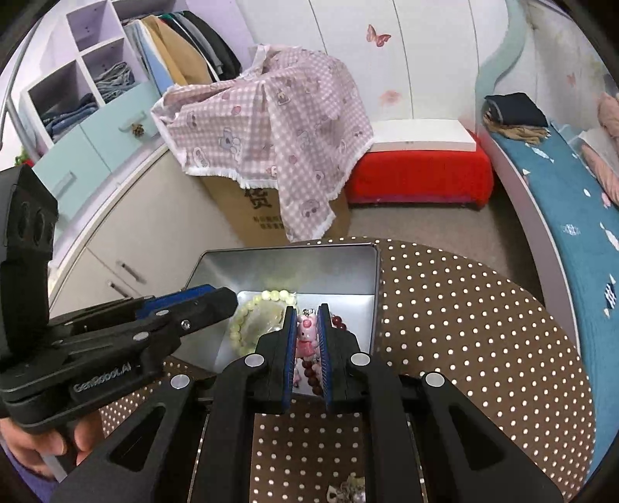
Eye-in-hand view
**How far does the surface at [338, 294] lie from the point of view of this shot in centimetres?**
20.5

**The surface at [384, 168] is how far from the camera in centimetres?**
101.6

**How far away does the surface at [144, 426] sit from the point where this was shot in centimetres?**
4.4

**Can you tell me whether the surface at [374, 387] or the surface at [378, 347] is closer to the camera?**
surface at [374, 387]

